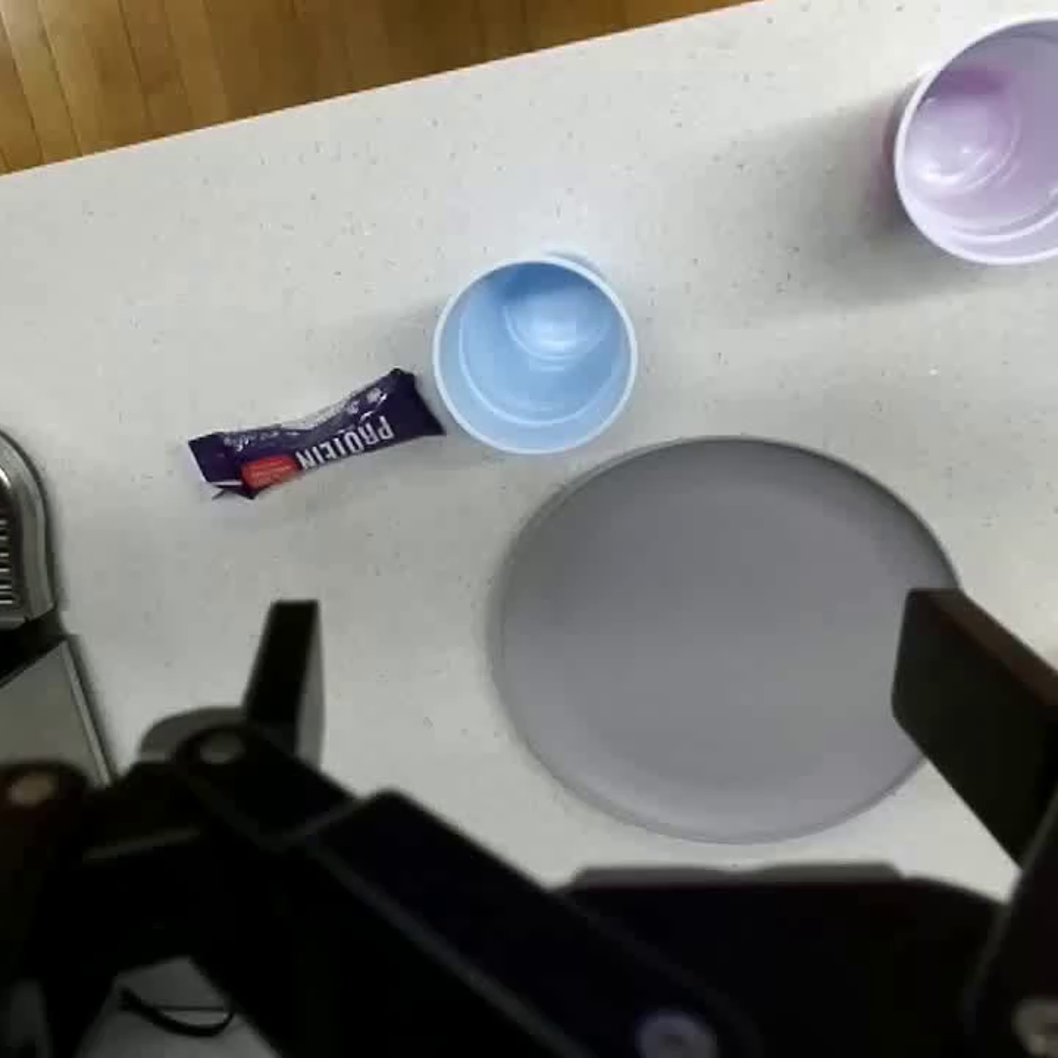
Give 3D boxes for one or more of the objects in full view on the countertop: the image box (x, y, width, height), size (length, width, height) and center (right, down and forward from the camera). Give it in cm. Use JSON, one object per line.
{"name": "light blue cup", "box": [433, 253, 205, 201], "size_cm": [9.0, 8.4, 9.4], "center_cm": [0.6, -9.4, 55.2]}

